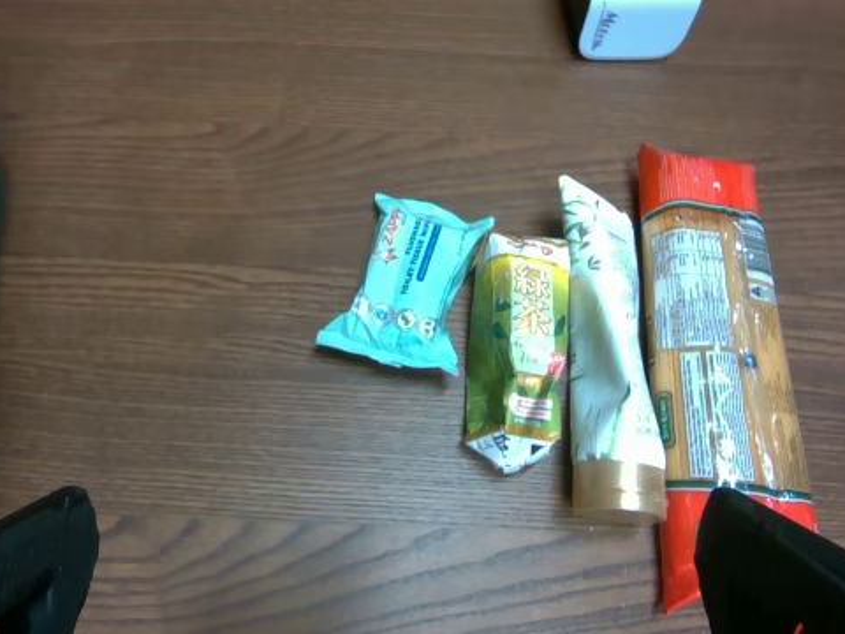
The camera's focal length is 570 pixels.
<question>How much more must the gripper move forward for its fingers to be level with the packet @ 391,331 (cm)?</question>
<answer>23.4 centimetres.</answer>
<question>Compute the lateral displacement of the packet @ 391,331 from the center of the fingertips. Measure in cm.</question>
<answer>Right by 0.2 centimetres.</answer>
